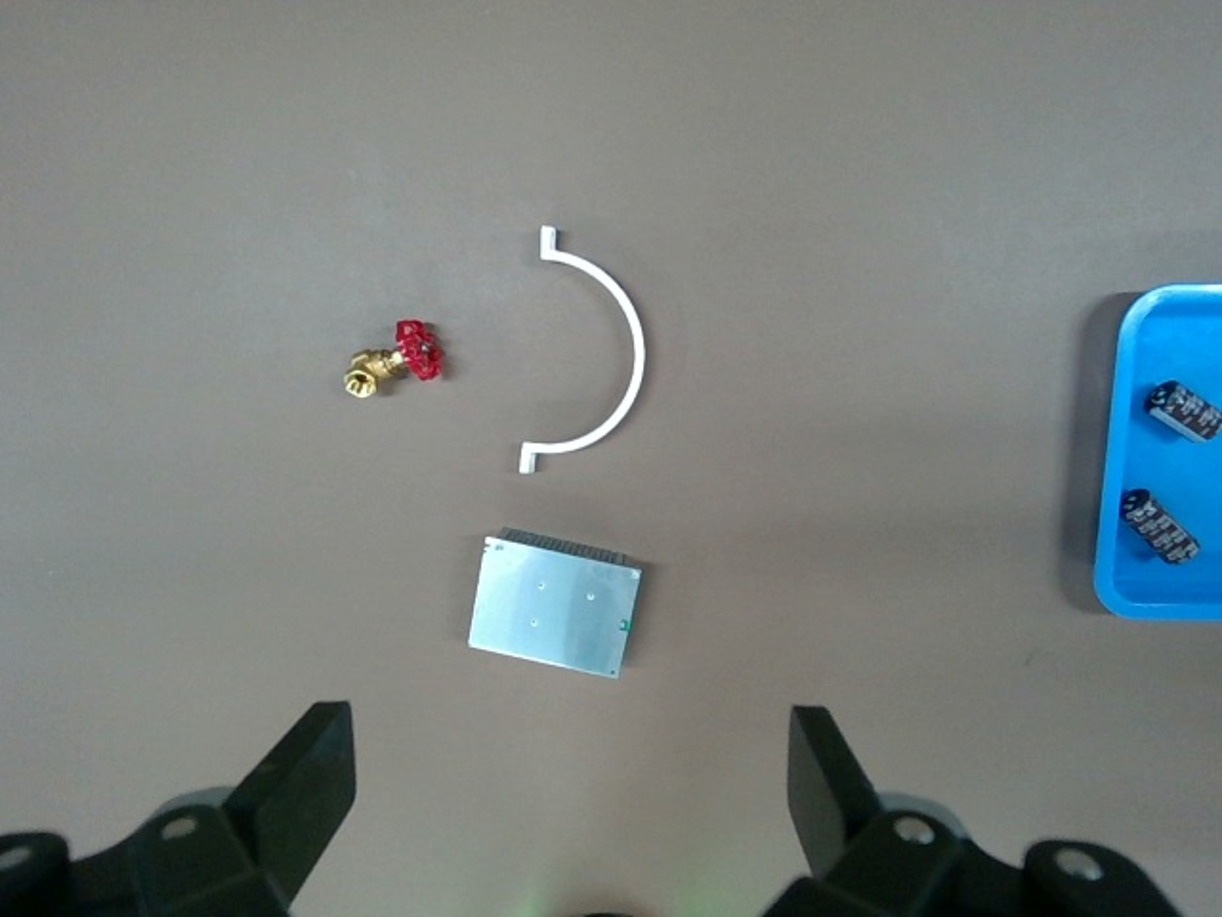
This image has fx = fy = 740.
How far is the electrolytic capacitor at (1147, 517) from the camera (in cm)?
54.7
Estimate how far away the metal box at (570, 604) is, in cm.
61.3
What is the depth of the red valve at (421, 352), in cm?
56.9
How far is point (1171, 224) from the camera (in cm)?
56.8
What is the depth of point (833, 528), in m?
0.624
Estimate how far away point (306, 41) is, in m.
0.584
